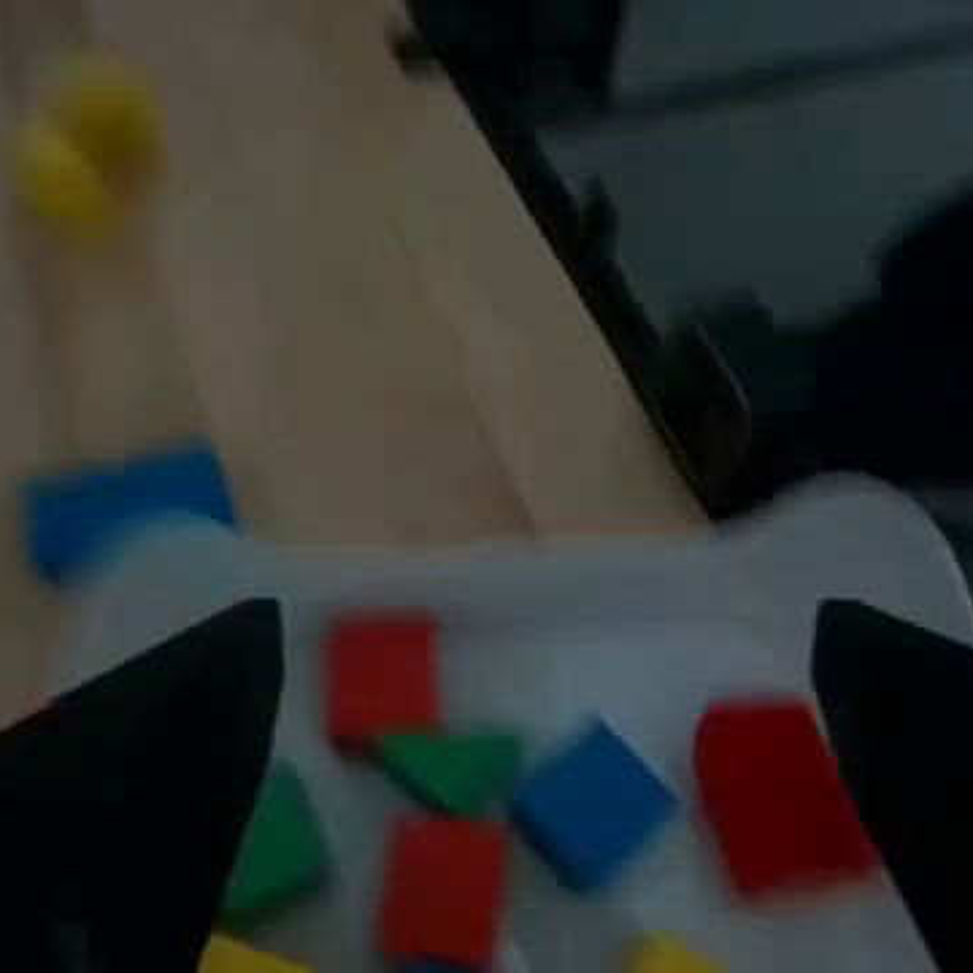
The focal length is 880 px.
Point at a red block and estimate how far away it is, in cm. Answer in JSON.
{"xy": [450, 852], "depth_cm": 20.3}
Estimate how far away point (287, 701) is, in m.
0.247
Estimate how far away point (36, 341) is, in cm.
31.2
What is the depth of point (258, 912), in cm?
20.8
